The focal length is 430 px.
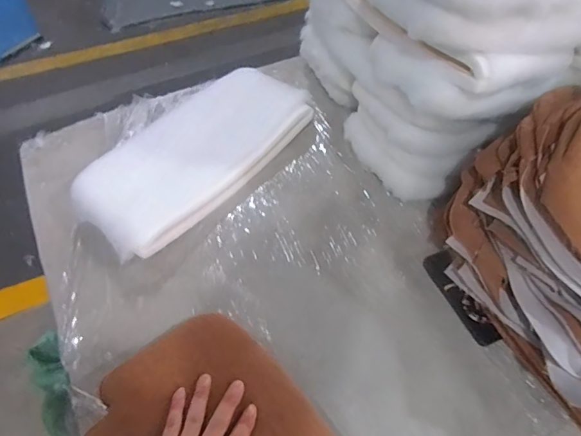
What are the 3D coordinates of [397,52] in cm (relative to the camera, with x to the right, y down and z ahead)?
(16.4, -25.3, 66.4)

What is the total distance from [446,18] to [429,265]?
1.310 ft

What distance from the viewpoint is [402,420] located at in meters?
0.614

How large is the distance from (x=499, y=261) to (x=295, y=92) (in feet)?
1.712

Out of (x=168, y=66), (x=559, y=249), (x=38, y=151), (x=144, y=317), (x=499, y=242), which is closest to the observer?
(x=559, y=249)

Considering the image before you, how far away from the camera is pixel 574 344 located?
0.521 m

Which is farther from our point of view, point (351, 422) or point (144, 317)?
point (144, 317)

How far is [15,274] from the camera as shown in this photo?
1552 mm

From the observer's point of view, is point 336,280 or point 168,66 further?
point 168,66

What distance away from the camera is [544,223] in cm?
54.1

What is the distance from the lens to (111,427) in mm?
535

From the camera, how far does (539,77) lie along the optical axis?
625 millimetres

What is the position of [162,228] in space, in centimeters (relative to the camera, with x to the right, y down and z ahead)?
(-20.6, 1.7, 70.1)

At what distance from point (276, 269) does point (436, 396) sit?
1.021ft

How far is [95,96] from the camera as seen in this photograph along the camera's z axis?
6.850 ft

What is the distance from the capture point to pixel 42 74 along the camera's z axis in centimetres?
213.4

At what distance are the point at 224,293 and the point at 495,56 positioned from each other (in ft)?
1.714

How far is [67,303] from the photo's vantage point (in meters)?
0.709

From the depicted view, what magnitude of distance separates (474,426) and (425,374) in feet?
0.296

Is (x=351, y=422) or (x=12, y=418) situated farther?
(x=12, y=418)

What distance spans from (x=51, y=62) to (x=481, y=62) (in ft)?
7.560

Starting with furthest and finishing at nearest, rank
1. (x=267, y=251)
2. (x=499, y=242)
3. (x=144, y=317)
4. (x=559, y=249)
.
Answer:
(x=267, y=251) > (x=144, y=317) > (x=499, y=242) > (x=559, y=249)

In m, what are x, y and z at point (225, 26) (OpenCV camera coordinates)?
(-0.358, -1.063, 2.404)
